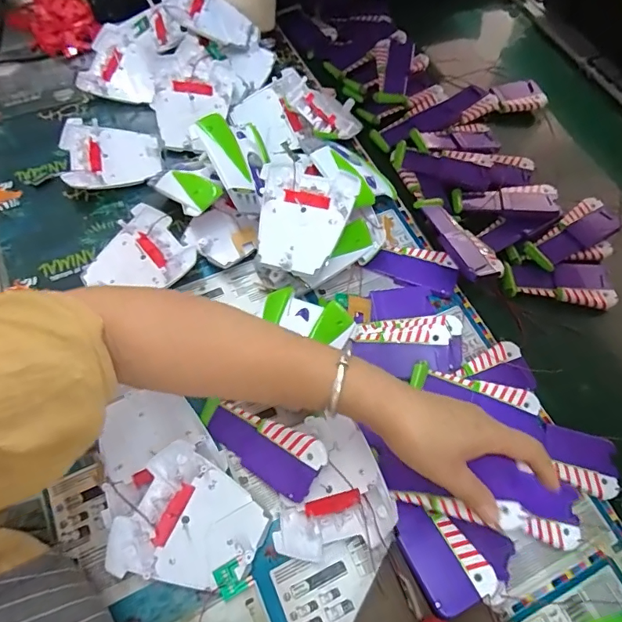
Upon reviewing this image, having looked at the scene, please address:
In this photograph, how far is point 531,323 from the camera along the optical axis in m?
0.494

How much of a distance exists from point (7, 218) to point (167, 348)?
0.345 meters

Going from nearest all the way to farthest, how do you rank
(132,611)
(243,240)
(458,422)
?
(458,422)
(132,611)
(243,240)

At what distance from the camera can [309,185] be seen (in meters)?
0.456

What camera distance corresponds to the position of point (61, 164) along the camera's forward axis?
54.0cm

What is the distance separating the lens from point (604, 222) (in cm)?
52.7

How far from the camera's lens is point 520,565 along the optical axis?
0.382 metres

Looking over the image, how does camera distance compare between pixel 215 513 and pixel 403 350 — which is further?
pixel 403 350

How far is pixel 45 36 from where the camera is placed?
632 millimetres

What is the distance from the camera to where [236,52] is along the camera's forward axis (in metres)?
0.605

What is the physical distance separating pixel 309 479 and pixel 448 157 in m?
0.420

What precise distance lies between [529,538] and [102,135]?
610mm

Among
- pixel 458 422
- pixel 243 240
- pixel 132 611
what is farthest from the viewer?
pixel 243 240

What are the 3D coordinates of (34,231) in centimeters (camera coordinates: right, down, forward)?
(-30.7, -8.8, 50.6)

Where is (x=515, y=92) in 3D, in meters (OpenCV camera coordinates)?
(0.280, -0.300, 0.625)

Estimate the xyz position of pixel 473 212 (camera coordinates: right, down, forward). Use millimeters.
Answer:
(192, -116, 538)

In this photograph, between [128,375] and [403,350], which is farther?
[403,350]

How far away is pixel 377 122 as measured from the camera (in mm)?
601

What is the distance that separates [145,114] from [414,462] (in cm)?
53.8

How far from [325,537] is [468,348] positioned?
23.1 centimetres

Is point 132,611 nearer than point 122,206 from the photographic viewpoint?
Yes

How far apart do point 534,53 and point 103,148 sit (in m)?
0.686

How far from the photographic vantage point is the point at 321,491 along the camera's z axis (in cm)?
38.2
